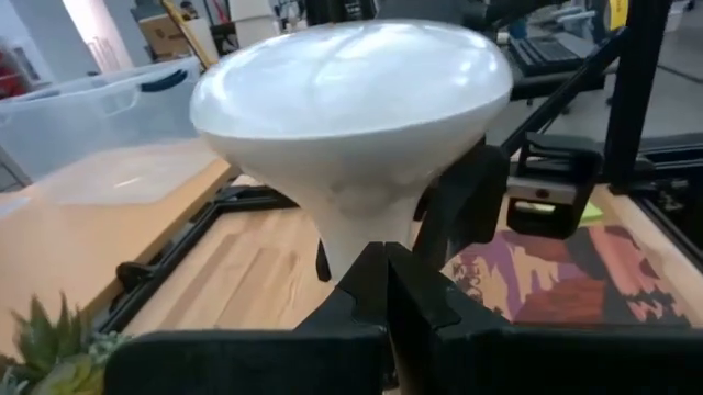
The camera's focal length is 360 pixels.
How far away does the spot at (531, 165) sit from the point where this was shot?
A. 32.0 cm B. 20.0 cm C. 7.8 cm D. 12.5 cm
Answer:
B. 20.0 cm
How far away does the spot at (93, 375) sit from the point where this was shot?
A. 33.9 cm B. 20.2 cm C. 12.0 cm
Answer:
A. 33.9 cm
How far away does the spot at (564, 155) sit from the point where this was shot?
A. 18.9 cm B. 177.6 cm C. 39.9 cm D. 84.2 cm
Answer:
A. 18.9 cm
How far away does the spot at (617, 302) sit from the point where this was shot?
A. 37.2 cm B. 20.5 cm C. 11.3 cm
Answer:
A. 37.2 cm
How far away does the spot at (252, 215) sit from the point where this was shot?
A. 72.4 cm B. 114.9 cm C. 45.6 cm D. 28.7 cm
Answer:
A. 72.4 cm
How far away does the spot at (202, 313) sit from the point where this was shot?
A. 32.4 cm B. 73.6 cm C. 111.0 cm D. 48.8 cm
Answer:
D. 48.8 cm
